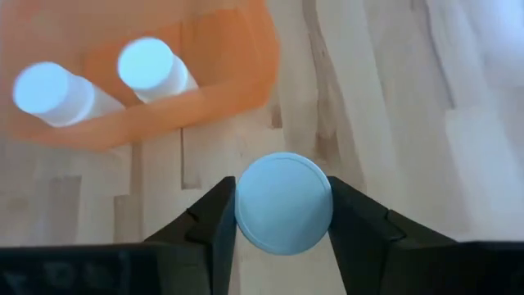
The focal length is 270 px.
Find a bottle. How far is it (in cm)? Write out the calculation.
Location: (153, 72)
Edge pixels: (128, 45), (174, 94)
Span in the image = √((174 - 128)² + (94 - 45)²) = 67 px
Real span ≈ 4.2 cm
Depth = focal length × real span / span in the image = 270 × 4.2 / 67 = 16.9 cm
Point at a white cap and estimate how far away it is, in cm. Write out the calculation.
Location: (282, 200)
Edge pixels: (284, 152), (284, 254)
Span in the image = 254 - 152 = 102 px
Real span ≈ 3.6 cm
Depth = focal length × real span / span in the image = 270 × 3.6 / 102 = 9.5 cm
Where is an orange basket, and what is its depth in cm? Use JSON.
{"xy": [74, 33], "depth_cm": 23.9}
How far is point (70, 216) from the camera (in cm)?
21.8
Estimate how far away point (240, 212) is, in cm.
9.4
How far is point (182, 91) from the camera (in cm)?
18.0
